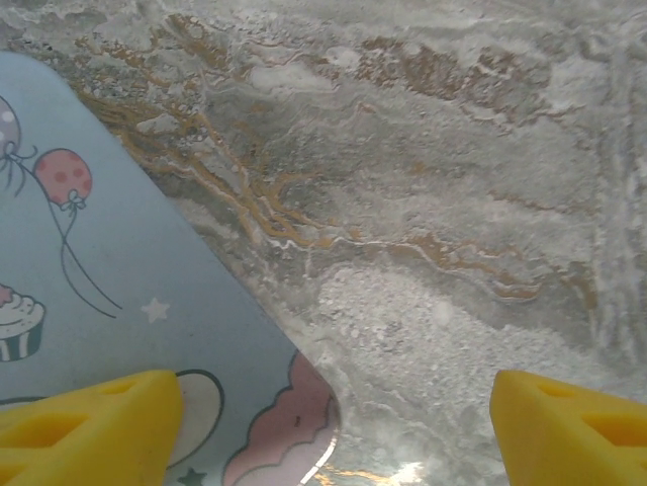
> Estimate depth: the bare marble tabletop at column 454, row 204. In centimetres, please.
21 cm
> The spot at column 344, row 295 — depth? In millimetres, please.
187 mm
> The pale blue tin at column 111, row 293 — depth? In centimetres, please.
9 cm
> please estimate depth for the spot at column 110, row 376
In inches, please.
4 in
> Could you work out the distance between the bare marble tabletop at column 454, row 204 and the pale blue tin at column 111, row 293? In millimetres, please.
167 mm
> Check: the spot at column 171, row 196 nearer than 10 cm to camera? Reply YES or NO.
NO
